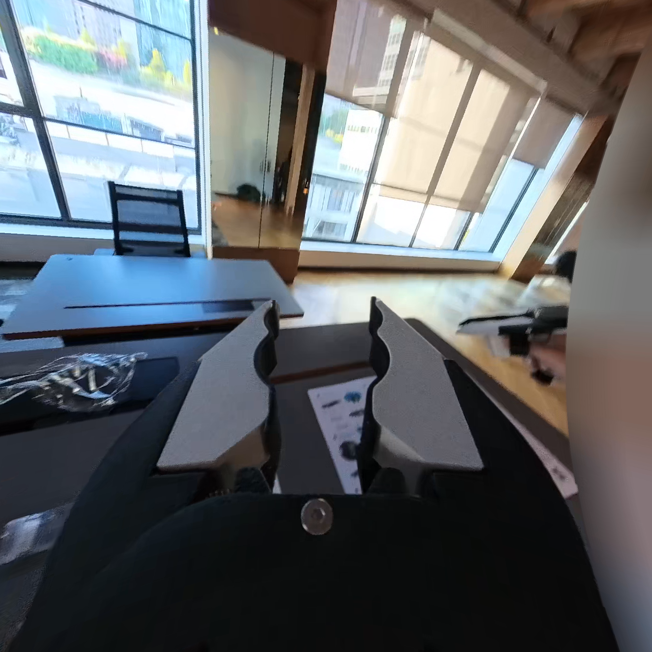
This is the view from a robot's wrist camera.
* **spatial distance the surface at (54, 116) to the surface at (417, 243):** 4.65 m
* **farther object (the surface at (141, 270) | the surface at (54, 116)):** the surface at (54, 116)
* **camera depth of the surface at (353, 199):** 3.86 m
